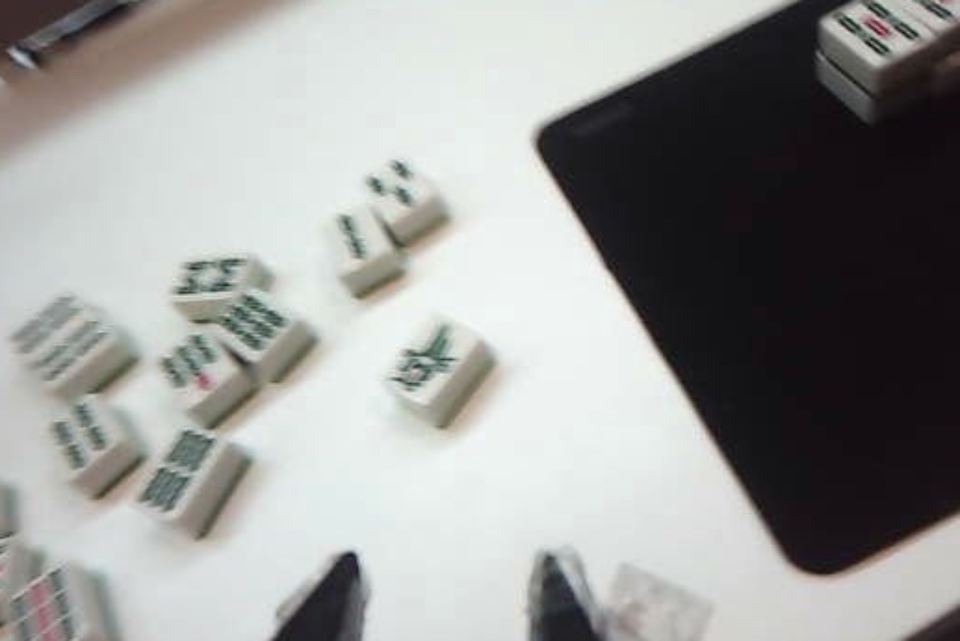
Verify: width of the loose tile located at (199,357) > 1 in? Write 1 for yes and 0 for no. 1
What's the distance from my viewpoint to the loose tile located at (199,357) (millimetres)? Approx. 430 mm
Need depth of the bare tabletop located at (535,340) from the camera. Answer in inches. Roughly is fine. Approx. 16 in
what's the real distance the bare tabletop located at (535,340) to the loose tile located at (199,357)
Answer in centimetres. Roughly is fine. Approx. 17 cm
